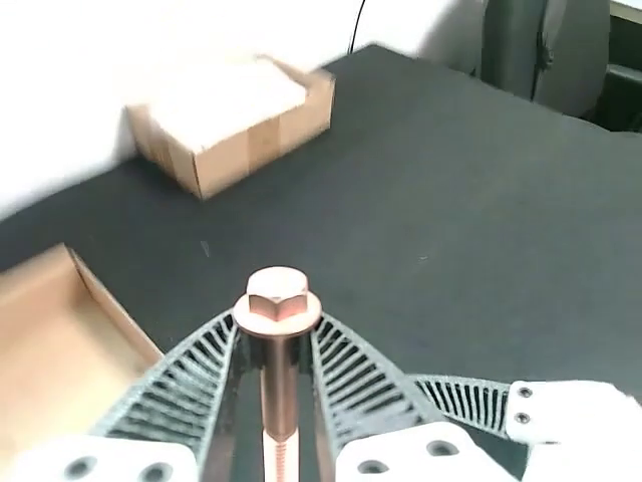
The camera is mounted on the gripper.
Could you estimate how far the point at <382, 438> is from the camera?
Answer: 3.0 inches
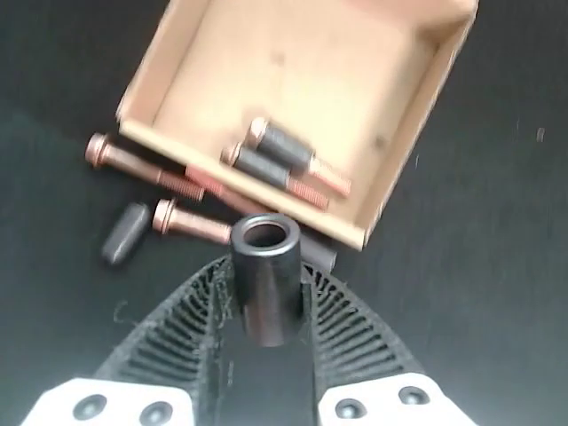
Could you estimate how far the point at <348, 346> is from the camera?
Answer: 3.6 inches
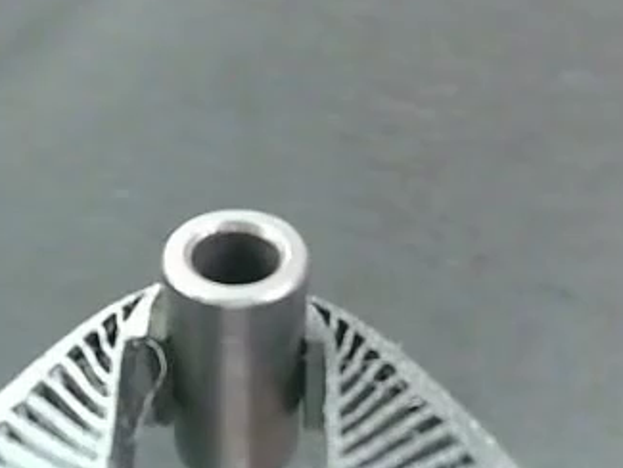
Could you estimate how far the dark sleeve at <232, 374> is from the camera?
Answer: 4.6 inches
